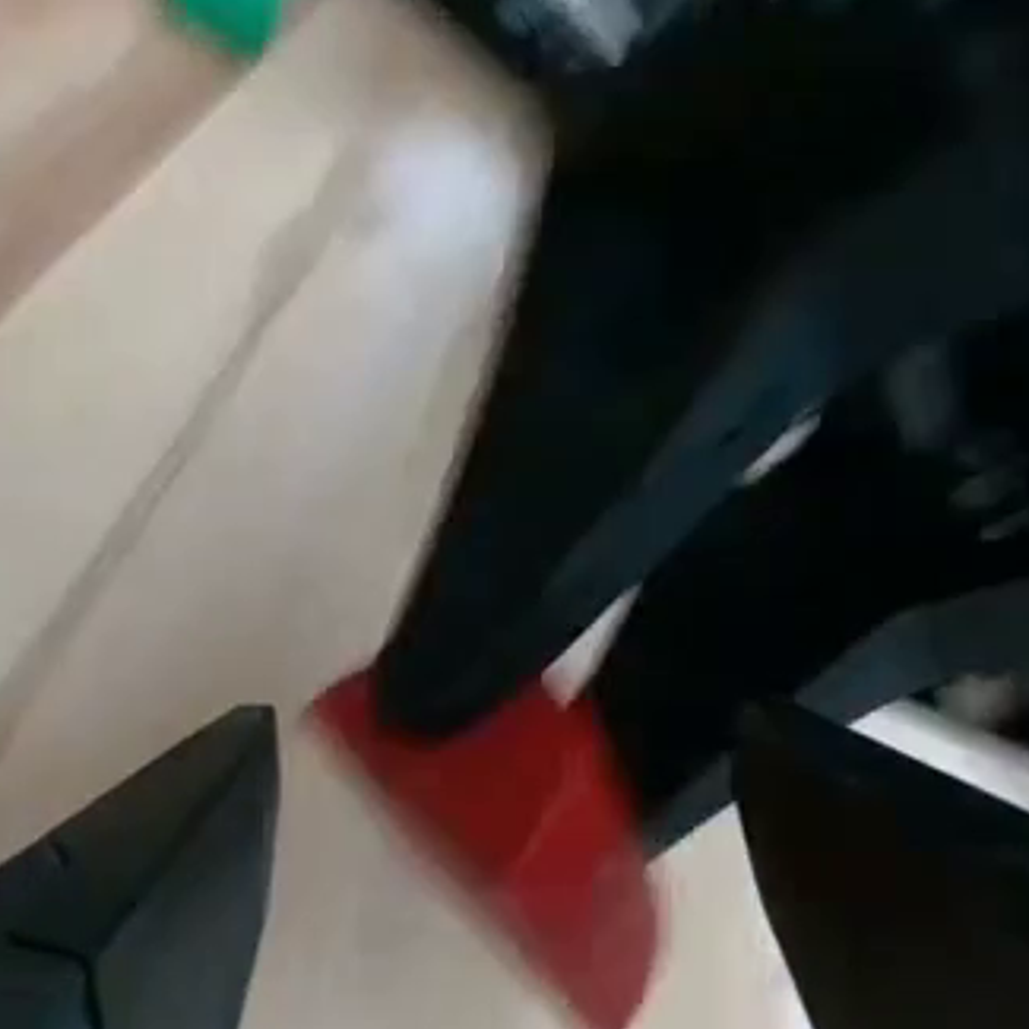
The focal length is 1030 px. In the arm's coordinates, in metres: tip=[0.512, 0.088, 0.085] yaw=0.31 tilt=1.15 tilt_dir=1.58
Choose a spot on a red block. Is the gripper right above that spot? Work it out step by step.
Red block: at (514, 821)
Where the gripper would land: (496, 744)
Gap right in the picture ≈ -0.002 m
Gap up in the picture ≈ -0.011 m
Picture right, in the arm's axes = (cos(yaw), sin(yaw)) = (cos(0.31), sin(0.31)) = (0.952, 0.305)
Picture up, in the arm's axes = (-sin(yaw), cos(yaw)) = (-0.305, 0.952)
Move = gap right × picture right + gap up × picture up = -0.002 × (0.952, 0.305) + (-0.011) × (-0.305, 0.952) = (0.001, -0.011) m
Goal = tip + move = (0.512, 0.088) + (0.001, -0.011) = (0.513, 0.077) m
Length of the move = √(0.001² + (-0.011)²) = 0.011 m
Lined up (within 0.02 m)? 0.011 < 0.02, so yes
